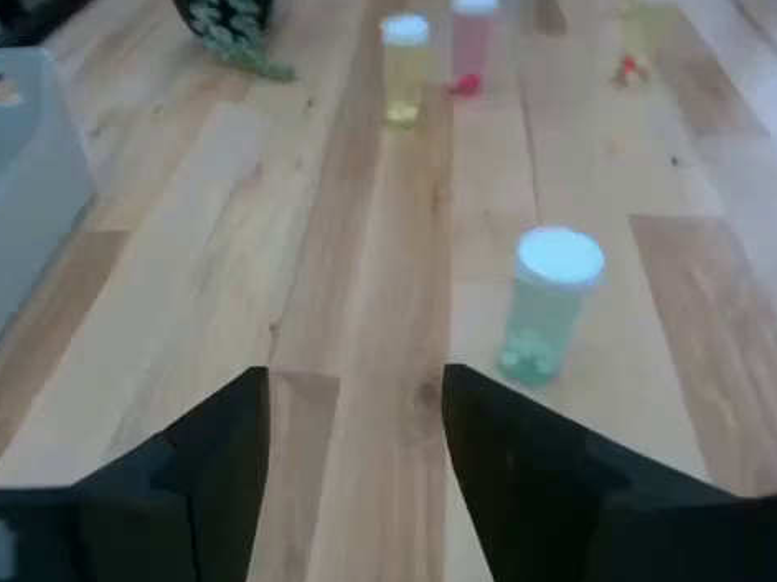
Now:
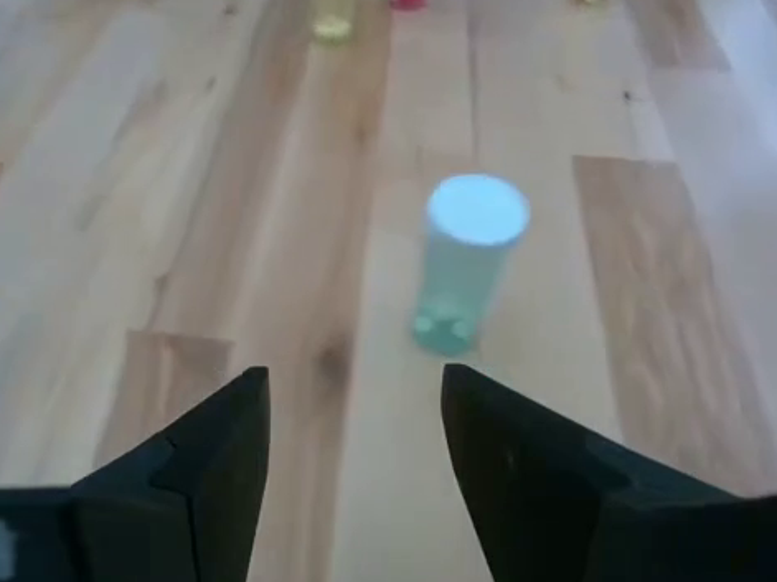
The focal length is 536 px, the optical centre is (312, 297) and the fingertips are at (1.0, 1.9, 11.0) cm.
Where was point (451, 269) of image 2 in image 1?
[534, 309]
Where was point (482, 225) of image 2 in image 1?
[566, 264]
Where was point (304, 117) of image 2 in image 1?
[383, 189]
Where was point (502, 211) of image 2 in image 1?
[582, 253]
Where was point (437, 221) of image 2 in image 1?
[525, 263]
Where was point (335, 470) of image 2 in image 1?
[441, 486]
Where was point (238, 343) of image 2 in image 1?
[344, 378]
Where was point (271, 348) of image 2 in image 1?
[374, 382]
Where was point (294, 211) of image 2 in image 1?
[383, 268]
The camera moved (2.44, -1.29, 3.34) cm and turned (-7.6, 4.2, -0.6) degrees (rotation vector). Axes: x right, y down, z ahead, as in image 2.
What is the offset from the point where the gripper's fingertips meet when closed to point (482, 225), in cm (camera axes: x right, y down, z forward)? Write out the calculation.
Match in image 1: (566, 264)
Lens distortion: small
With the camera's turn undone = (566, 264) rotated by (7.6, -4.2, 0.6) degrees = (524, 196)
Parallax in x = 524 - 482 = 42 px
Pixels from centre = 524 - 312 = 212 px
Depth = (focal length * move right - pixels from centre * move ahead) / parallax = (536 * 2.44 - 212 * 3.34) / 42 = (1307.84 - 708.08) / 42 = 599.76 / 42 = 14.3 cm
Right of the camera = (x - centre x) * depth / focal length = (482 - 312) * 14.3 / 536 = 4.5 cm
Down from the camera = (y - centre y) * depth / focal length = (225 - 297) * 14.3 / 536 = -1.9 cm
Offset = (right, down, depth) - fingertips = (4.5, -1.9, 14.3) - (1.0, 1.9, 11.0) = (3.5, -3.8, 3.3) cm
Between the fingers? no
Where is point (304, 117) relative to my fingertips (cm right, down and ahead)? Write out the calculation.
Match in image 1: (383, 189)
Lens distortion: small
With the camera's turn undone = (383, 189) rotated by (7.6, -4.2, 0.6) degrees = (347, 114)
Parallax in x = 347 - 304 = 43 px
Pixels from centre = 347 - 312 = 35 px
Depth = (focal length * move right - pixels from centre * move ahead) / parallax = (536 * 2.44 - 35 * 3.34) / 43 = (1307.84 - 116.9) / 43 = 1190.94 / 43 = 27.7 cm
Right of the camera = (x - centre x) * depth / focal length = (304 - 312) * 27.7 / 536 = -0.4 cm
Down from the camera = (y - centre y) * depth / focal length = (117 - 297) * 27.7 / 536 = -9.3 cm
Offset = (right, down, depth) - fingertips = (-0.4, -9.3, 27.7) - (1.0, 1.9, 11.0) = (-1.4, -11.2, 16.7) cm
Between the fingers? no
